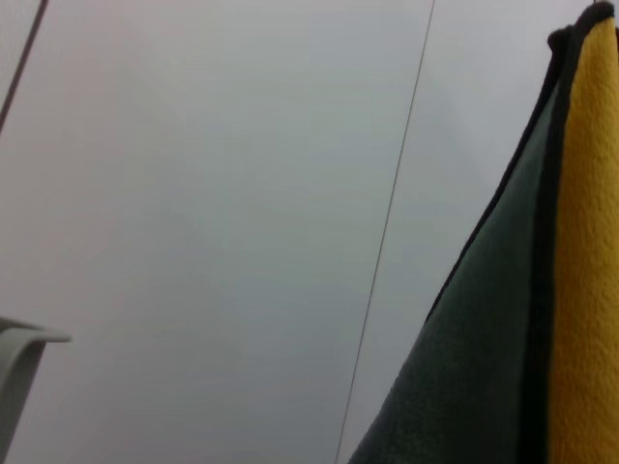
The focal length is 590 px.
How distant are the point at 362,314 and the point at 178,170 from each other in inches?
9.51

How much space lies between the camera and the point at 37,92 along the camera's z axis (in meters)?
0.358

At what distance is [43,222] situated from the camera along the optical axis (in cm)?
36.1

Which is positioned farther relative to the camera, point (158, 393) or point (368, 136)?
point (368, 136)

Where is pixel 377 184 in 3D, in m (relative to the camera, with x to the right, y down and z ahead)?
(0.075, -0.051, 0.592)

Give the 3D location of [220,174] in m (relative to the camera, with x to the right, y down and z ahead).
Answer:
(-0.064, -0.046, 0.452)

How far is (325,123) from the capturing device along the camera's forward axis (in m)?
0.538

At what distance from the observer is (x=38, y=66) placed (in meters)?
0.359

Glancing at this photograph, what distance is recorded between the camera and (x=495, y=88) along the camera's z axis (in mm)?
764

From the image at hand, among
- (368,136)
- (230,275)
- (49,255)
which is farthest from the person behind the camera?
(368,136)

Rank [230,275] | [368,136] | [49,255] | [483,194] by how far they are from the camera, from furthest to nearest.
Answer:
[483,194] > [368,136] > [230,275] > [49,255]

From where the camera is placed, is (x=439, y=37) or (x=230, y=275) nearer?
(x=230, y=275)

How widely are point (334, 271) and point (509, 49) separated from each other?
44.6 centimetres

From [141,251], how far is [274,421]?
7.42 inches

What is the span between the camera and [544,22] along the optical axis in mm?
860

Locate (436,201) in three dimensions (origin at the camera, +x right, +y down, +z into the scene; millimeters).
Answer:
(151, -38, 667)

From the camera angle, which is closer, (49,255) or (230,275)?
(49,255)

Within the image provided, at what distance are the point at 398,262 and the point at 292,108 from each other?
207mm

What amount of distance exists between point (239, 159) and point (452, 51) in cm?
35.3

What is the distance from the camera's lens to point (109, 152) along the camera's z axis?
1.280 feet

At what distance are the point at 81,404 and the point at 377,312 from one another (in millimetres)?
301

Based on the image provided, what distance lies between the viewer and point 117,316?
39.6 cm

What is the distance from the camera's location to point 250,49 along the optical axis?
47.3 centimetres
